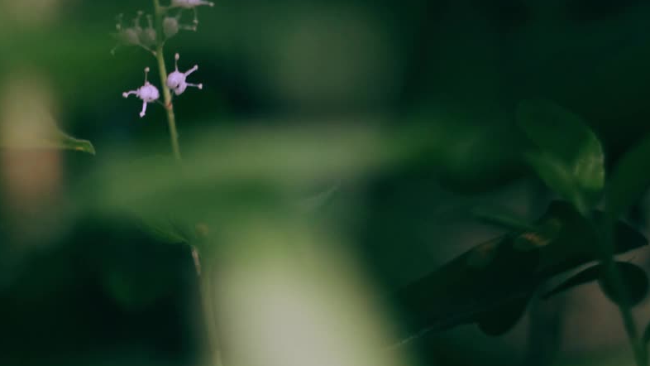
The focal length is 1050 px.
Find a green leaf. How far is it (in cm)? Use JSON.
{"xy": [34, 143], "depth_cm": 20.7}
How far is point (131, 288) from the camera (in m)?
0.33
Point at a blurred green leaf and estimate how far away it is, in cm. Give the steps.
Position in the image: (506, 272)
Edge pixels: (408, 319), (620, 222)
Size in the image = √((620 - 408)² + (319 - 222)²) = 233 px
True size ≈ 5.8 cm
Depth = focal length × true size / size in the image = 1050 × 5.8 / 233 = 26.1 cm
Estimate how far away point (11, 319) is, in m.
0.29
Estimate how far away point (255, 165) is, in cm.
13.4
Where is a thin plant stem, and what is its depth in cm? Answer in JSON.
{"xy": [639, 363], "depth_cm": 21.1}
